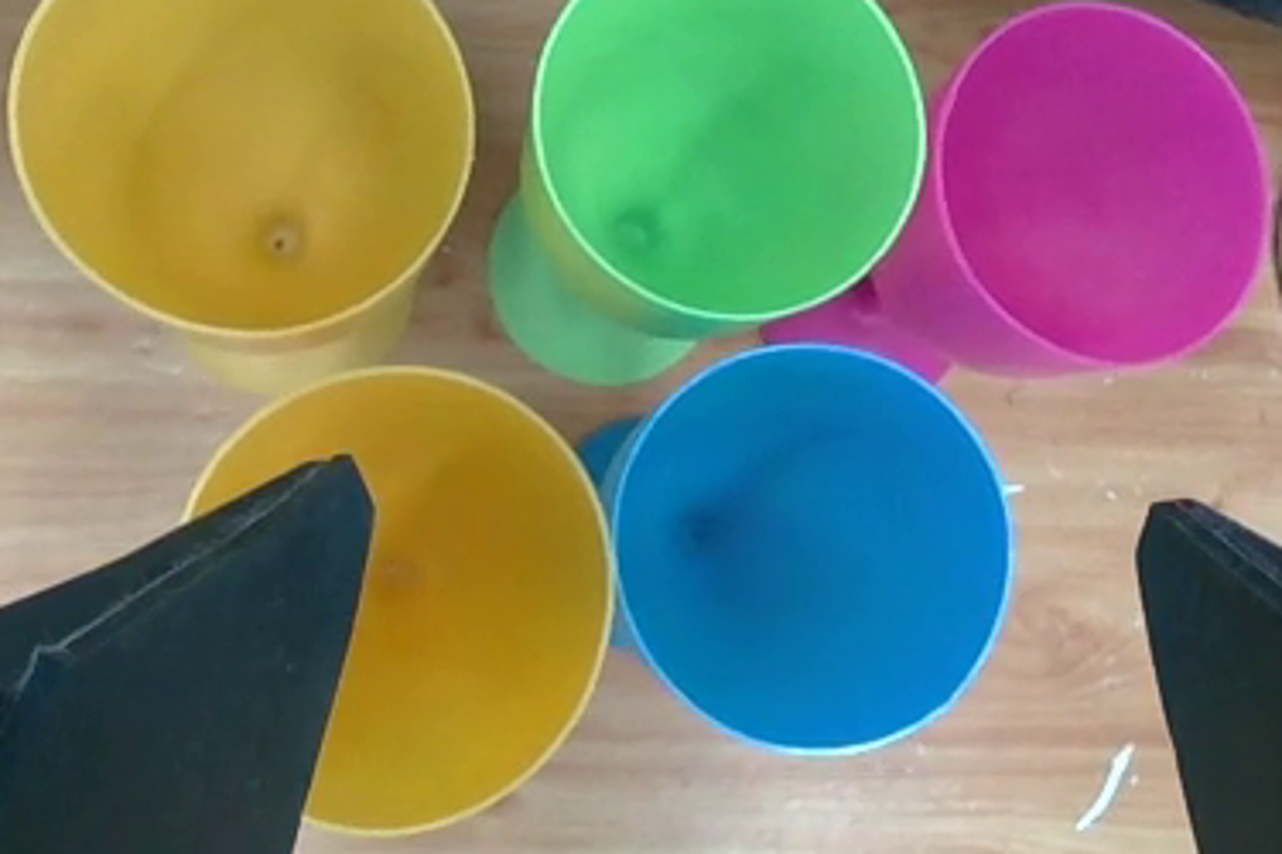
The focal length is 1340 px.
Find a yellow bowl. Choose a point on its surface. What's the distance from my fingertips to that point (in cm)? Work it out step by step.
Where the fingertips would meet: pixel (749, 516), depth ≈ 14.9 cm
Yellow bowl: pixel (487, 592), depth ≈ 31.0 cm
Forward = object depth − fingertip depth = 31.0 − 14.9 = 16.1 cm
Right of the fingertips ≈ -6.2 cm
Down from the fingertips ≈ 3.8 cm
Distance = √(forward² + right² + down²) = √(16.1² + (-6.2)² + 3.8²) = 17.7 cm
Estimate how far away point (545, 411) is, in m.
0.422
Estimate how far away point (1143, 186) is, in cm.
33.2
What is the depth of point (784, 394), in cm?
30.3
